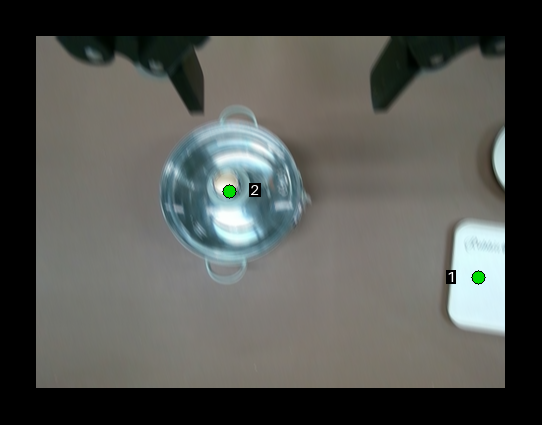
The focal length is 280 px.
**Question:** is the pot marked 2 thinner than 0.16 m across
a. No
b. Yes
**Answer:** a.

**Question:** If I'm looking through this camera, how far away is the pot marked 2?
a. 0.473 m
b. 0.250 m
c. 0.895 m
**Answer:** a.

